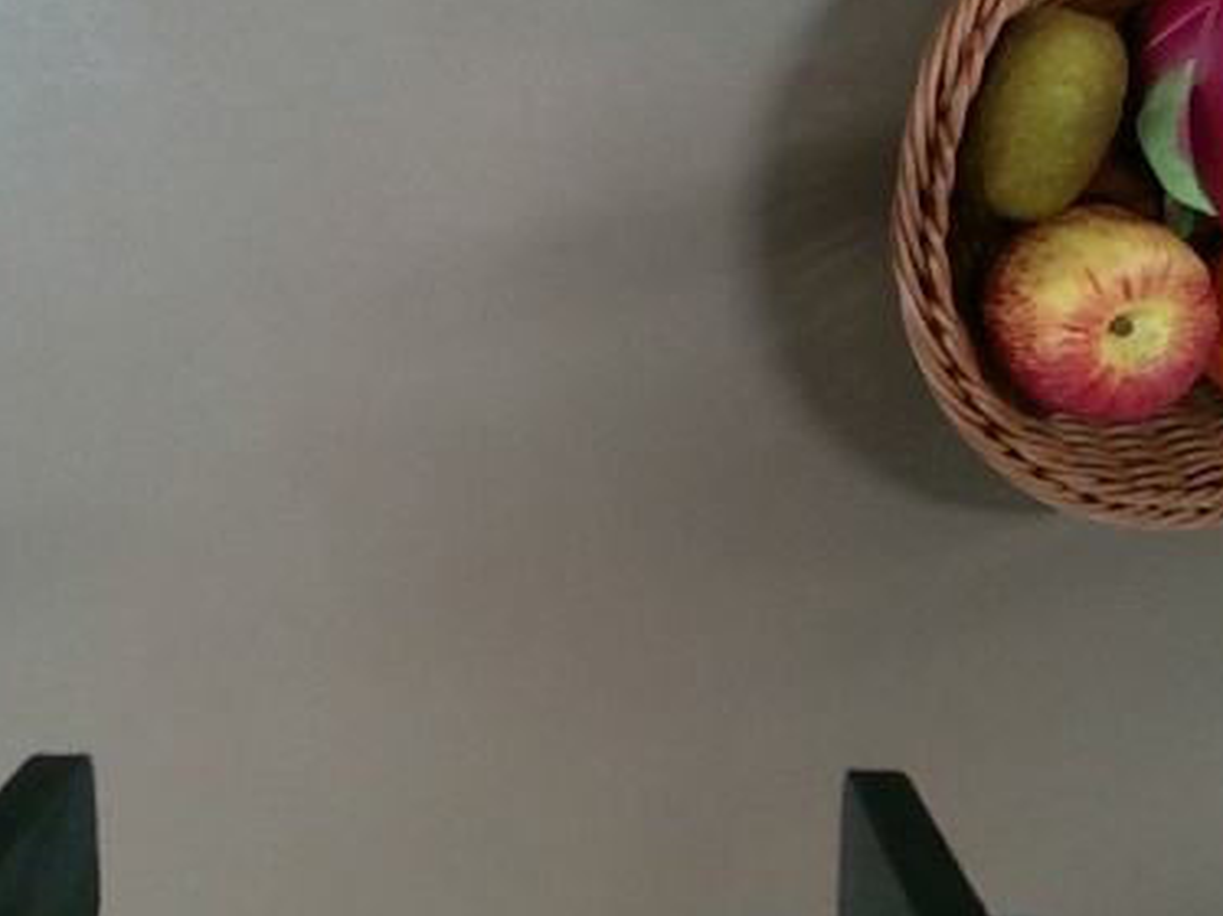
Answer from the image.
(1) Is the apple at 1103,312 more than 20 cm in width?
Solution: no
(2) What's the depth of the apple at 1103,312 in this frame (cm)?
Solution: 40.0 cm
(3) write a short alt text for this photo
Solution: a woven basket of fruit sits at the upper right of a plain greyish surface, with two dark gripper fingers at the bottom edge.
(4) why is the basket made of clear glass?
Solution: it isn't, it's woven and brown
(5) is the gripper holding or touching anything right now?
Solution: no, its fingers are open and there's nothing between them.
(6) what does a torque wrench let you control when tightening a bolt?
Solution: how much turning force you apply
